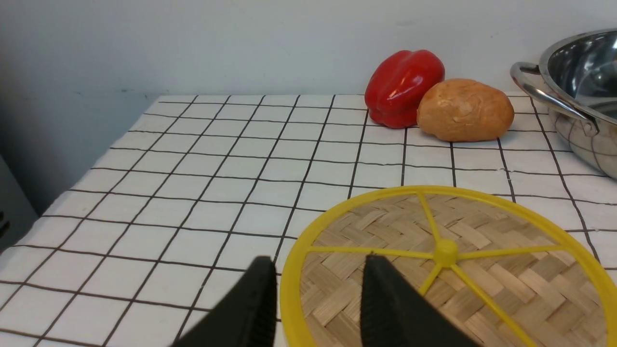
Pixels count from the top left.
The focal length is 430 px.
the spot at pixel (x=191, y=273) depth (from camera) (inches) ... 13.5
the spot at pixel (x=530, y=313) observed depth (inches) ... 10.5
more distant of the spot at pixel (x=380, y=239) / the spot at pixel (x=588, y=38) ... spot at pixel (x=588, y=38)
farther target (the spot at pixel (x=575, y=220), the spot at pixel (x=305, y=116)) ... spot at pixel (x=305, y=116)
